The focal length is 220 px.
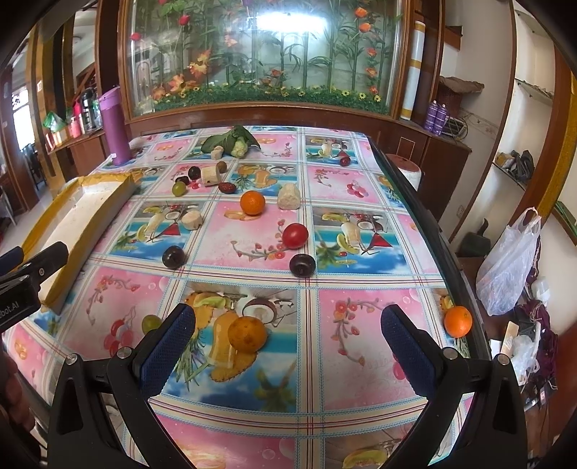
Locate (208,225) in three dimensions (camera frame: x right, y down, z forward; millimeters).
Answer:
(-108, -21, 292)

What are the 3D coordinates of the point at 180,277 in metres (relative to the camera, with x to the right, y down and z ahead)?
(-0.119, 0.042, 0.227)

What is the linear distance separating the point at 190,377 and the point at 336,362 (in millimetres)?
127

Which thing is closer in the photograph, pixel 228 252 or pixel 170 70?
pixel 228 252

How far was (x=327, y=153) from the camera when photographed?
49.3cm

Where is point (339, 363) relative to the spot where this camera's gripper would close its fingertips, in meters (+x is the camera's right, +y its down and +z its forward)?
(0.045, 0.071, 0.039)

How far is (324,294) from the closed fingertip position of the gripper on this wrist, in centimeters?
10.3

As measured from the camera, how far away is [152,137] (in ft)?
1.847

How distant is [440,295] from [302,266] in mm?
177

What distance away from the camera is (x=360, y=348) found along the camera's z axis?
0.179m

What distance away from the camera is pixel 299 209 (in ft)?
1.071

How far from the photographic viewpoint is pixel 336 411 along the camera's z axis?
135 mm

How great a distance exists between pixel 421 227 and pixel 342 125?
1109 millimetres

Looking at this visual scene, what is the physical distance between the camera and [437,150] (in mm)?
1073

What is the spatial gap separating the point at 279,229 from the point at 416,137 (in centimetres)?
130.0

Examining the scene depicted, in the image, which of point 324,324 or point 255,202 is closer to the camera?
point 324,324

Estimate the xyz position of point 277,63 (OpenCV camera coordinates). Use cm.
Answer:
(-5.5, -104.6, 100.1)

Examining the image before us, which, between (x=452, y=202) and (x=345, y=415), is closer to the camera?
(x=345, y=415)

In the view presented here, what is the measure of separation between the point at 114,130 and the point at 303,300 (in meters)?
0.618

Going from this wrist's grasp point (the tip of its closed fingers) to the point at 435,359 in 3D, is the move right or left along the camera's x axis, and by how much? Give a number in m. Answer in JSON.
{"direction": "right", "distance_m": 0.051}

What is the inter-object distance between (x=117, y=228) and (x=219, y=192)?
0.184 meters

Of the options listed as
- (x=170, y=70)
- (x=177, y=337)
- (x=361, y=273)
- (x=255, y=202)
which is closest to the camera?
(x=177, y=337)

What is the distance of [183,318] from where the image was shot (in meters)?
0.093

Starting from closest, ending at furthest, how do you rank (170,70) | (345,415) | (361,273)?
(345,415)
(361,273)
(170,70)

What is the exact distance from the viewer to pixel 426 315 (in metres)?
0.202

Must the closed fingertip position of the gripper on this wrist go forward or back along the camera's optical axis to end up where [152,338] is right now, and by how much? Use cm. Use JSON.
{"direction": "back", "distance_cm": 5.8}

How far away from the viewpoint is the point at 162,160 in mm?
459
